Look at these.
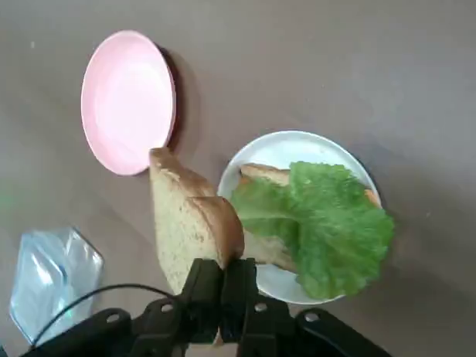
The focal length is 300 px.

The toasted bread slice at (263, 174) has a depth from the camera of 32.4 centimetres.
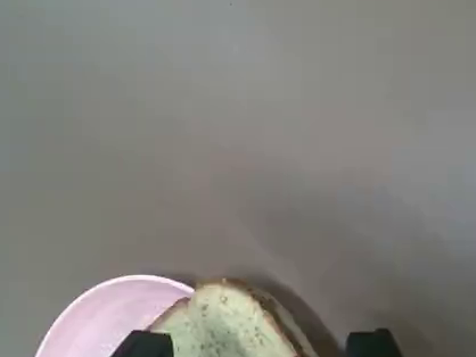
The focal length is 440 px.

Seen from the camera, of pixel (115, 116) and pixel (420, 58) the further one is pixel (115, 116).
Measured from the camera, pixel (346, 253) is 22.6 centimetres away.
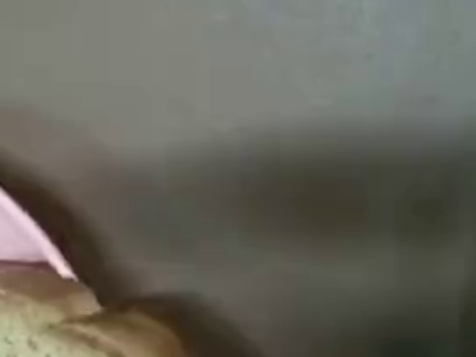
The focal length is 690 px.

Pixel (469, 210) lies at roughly 19.1 centimetres from the camera.
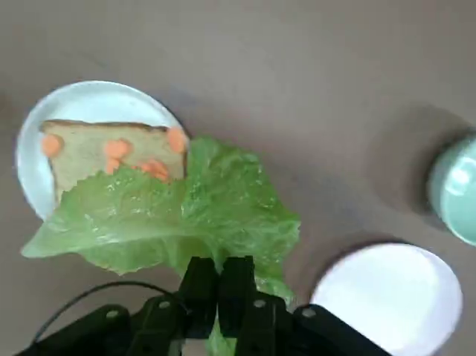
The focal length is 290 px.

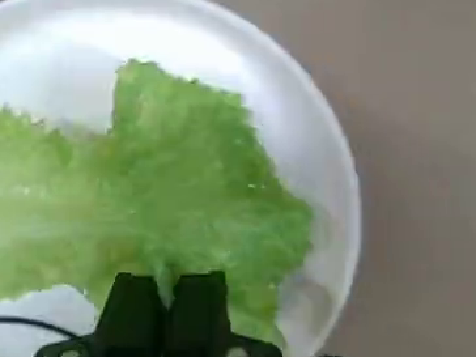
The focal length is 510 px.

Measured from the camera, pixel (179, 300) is 12.9 centimetres away.
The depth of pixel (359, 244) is 20.1 centimetres.
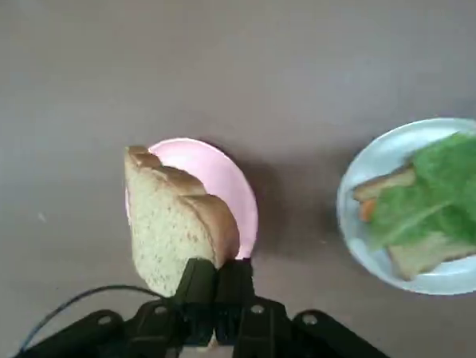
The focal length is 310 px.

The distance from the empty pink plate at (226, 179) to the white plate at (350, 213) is 15.8 centimetres.
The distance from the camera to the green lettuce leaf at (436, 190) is 28.9 centimetres.
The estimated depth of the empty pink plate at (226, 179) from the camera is 40.4 centimetres.
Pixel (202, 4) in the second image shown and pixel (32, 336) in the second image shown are 27.3 centimetres apart.
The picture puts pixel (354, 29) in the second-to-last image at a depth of 19.3 centimetres.
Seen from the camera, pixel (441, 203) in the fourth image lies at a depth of 29.0 centimetres.
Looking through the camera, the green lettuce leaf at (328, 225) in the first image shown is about 27.1 centimetres away.
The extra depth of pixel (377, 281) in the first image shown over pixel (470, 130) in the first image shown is 4.8 centimetres.
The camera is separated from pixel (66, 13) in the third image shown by 20.4 centimetres.
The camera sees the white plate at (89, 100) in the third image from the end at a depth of 29.4 centimetres.
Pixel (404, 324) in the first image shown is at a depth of 28.2 centimetres.
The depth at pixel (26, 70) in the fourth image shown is 29.4 centimetres.
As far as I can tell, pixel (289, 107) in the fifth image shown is 19.1 centimetres from the camera.
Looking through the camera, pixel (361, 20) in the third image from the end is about 28.5 centimetres away.
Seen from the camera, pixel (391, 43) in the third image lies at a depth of 19.0 centimetres.
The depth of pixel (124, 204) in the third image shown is 20.7 centimetres.
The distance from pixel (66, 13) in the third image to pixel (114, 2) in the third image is 1.5 centimetres.
